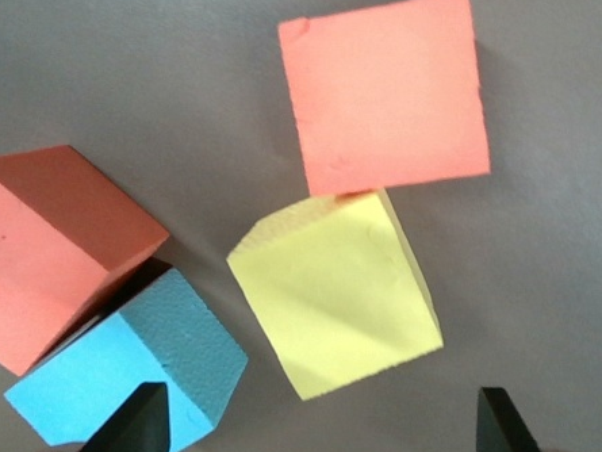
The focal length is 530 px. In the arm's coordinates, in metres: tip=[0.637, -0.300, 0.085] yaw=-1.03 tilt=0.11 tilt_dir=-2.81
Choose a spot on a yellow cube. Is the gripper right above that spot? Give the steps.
Yellow cube: pixel (336, 294)
Going straight down, the gripper lands at: (331, 365)
Error right in the image ≈ 0.003 m
Error up in the image ≈ 0.028 m
Image right, in the arm's axes = (cos(yaw), sin(yaw)) = (cos(-1.03), sin(-1.03)) = (0.515, -0.857)
Image up, in the arm's axes = (-sin(yaw), cos(yaw)) = (0.857, 0.515)
Move = error right × image right + error up × image up = 0.003 × (0.515, -0.857) + 0.028 × (0.857, 0.515) = (0.026, 0.012) m
New position = tip + move = (0.637, -0.300) + (0.026, 0.012) = (0.663, -0.288) m
Distance to move = √(0.026² + 0.012²) = 0.029 m
Lined up (within 0.02 m)? 0.029 ≥ 0.02, so no
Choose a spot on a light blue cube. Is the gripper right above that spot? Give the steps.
Light blue cube: pixel (123, 371)
Going straight down, the gripper lands at: (331, 365)
Error right in the image ≈ -0.080 m
Error up in the image ≈ -0.002 m
Image right, in the arm's axes = (cos(yaw), sin(yaw)) = (cos(-1.03), sin(-1.03)) = (0.515, -0.857)
Image up, in the arm's axes = (-sin(yaw), cos(yaw)) = (0.857, 0.515)
Move = error right × image right + error up × image up = -0.080 × (0.515, -0.857) + (-0.002) × (0.857, 0.515) = (-0.043, 0.068) m
New position = tip + move = (0.637, -0.300) + (-0.043, 0.068) = (0.594, -0.232) m
Distance to move = √((-0.043)² + 0.068²) = 0.080 m
Lined up (within 0.02 m)? 0.080 ≥ 0.02, so no
